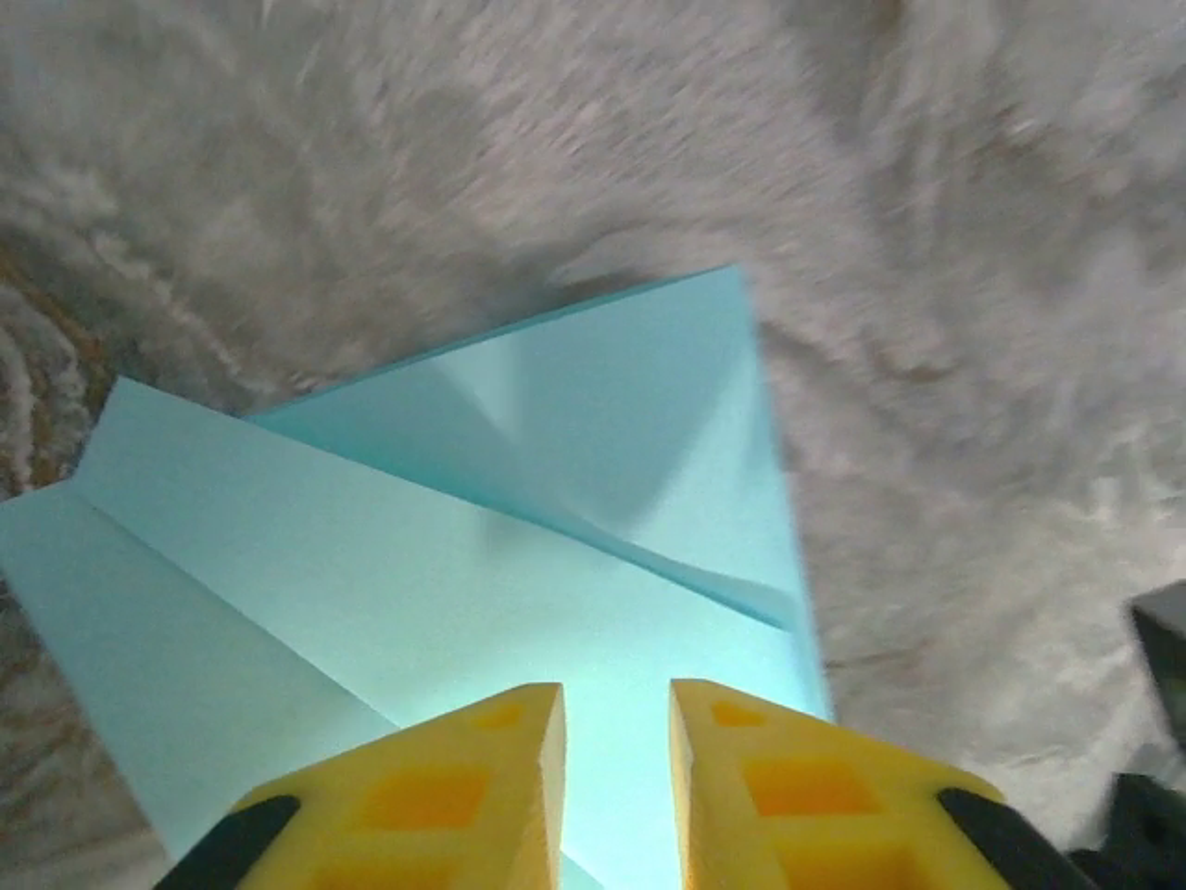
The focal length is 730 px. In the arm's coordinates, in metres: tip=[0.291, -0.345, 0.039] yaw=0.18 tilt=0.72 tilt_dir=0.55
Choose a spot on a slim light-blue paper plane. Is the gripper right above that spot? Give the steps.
Slim light-blue paper plane: pixel (545, 499)
Spot straight below the gripper: (509, 647)
Error right in the image ≈ 0.007 m
Error up in the image ≈ 0.022 m
Image right, in the arm's axes = (cos(yaw), sin(yaw)) = (cos(0.18), sin(0.18)) = (0.984, 0.179)
Image up, in the arm's axes = (-sin(yaw), cos(yaw)) = (-0.179, 0.984)
Move = error right × image right + error up × image up = 0.007 × (0.984, 0.179) + 0.022 × (-0.179, 0.984) = (0.003, 0.023) m
New position = tip + move = (0.291, -0.345) + (0.003, 0.023) = (0.294, -0.322) m
Distance to move = √(0.003² + 0.023²) = 0.023 m
Lined up (within 0.02 m)? 0.023 ≥ 0.02, so no
